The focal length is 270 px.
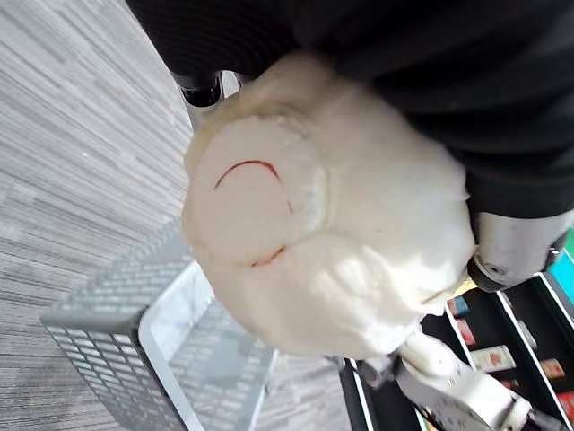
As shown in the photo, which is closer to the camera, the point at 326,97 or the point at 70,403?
the point at 326,97

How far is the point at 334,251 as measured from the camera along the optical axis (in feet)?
0.250

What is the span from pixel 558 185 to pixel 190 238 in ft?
0.343

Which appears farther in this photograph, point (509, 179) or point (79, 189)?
point (79, 189)

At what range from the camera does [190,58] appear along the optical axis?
0.272ft

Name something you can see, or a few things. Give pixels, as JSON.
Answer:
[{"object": "basket", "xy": [135, 333]}]

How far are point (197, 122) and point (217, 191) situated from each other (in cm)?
5.2

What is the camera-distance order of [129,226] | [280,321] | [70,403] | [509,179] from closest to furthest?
[509,179], [280,321], [70,403], [129,226]

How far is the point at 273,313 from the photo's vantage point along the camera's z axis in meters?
0.088

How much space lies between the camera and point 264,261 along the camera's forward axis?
85 mm

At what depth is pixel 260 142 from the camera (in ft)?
0.257

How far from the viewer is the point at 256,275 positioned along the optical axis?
87mm

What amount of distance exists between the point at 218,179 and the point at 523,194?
8.4 cm

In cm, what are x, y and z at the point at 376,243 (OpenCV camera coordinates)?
(2.3, 0.6, 7.6)

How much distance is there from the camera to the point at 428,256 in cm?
8.1

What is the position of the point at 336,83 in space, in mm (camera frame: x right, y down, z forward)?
(11, -36, 70)

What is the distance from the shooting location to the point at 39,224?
56.2 cm

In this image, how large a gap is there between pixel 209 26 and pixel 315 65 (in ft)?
0.096
